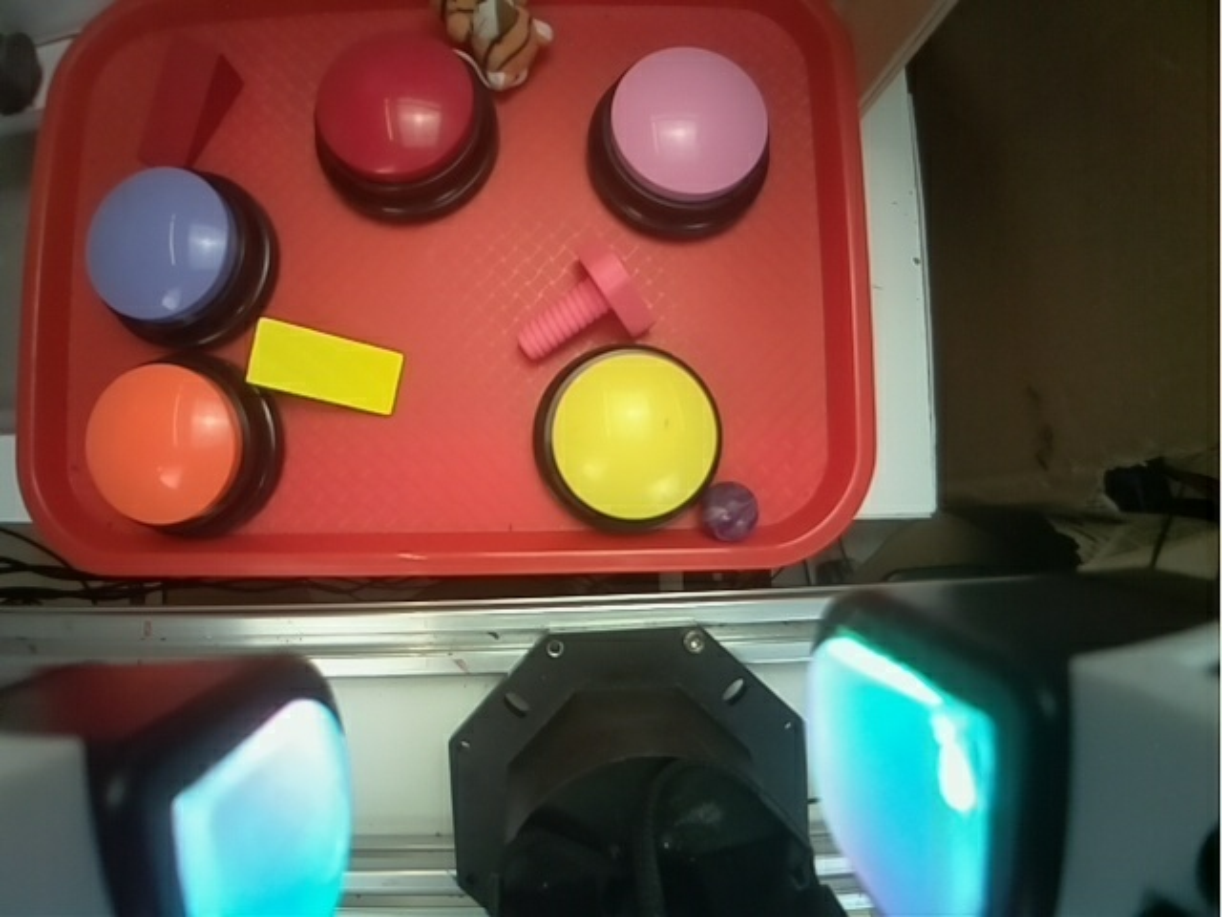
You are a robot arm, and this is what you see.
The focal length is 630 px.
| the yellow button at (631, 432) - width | 8.0 cm |
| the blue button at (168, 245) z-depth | 26.0 cm |
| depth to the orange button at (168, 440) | 25.8 cm |
